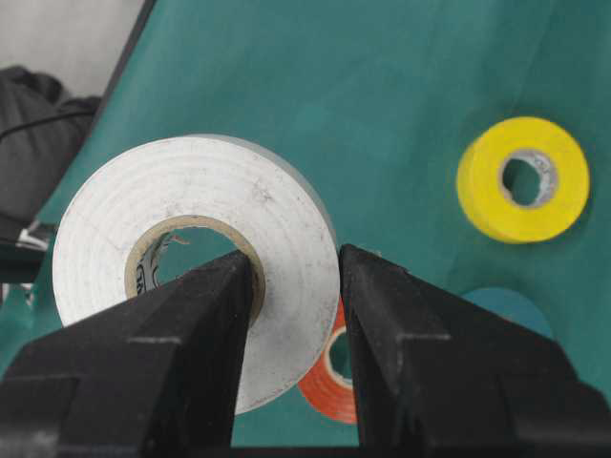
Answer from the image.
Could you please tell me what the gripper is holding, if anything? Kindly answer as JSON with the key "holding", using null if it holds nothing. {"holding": "white tape roll"}
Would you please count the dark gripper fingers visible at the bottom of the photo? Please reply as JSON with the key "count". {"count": 2}
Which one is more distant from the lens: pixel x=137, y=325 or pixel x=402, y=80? Pixel x=402, y=80
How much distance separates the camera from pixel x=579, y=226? 37.0 cm
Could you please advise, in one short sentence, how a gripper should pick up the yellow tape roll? Close the jaws gently around its outer sides and lift it straight up.
